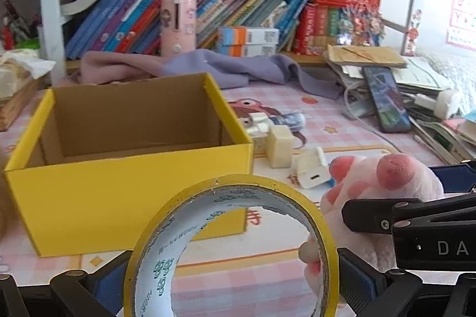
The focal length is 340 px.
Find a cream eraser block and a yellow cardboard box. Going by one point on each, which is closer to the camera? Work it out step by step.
Cream eraser block: pixel (281, 138), depth: about 47.4 cm
Yellow cardboard box: pixel (95, 201), depth: about 30.1 cm
Depths: 30.1 < 47.4
Closer: yellow cardboard box
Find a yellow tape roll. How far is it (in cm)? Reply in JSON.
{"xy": [189, 212], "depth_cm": 13.0}
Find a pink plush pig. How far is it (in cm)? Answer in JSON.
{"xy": [395, 175], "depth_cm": 16.9}
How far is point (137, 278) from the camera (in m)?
0.116
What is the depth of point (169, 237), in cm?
13.1
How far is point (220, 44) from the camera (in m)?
0.802
